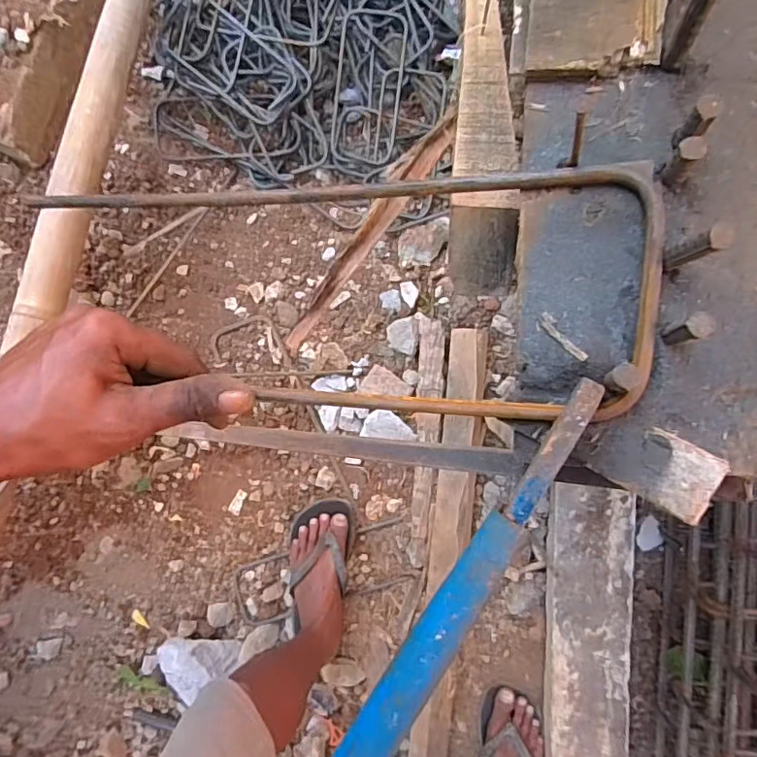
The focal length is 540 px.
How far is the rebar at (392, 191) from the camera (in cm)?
29.5
